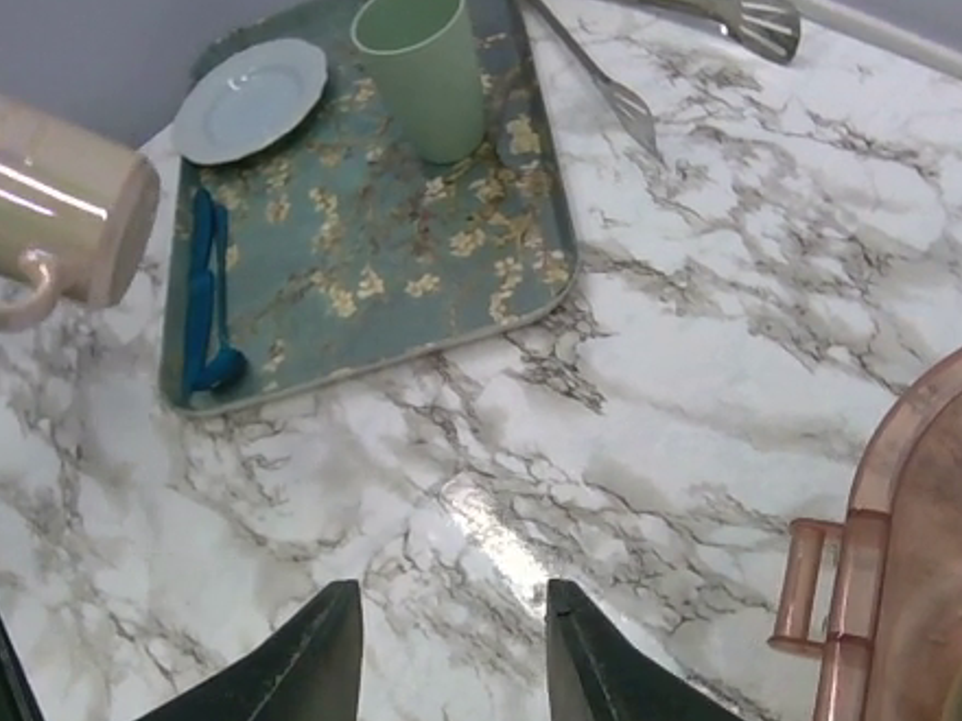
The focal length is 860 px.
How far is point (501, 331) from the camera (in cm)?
55.4
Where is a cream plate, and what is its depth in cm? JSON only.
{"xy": [254, 99], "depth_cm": 74.2}
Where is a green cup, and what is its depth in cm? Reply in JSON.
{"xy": [425, 18], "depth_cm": 59.3}
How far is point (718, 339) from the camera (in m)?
0.510
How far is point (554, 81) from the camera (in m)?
0.661
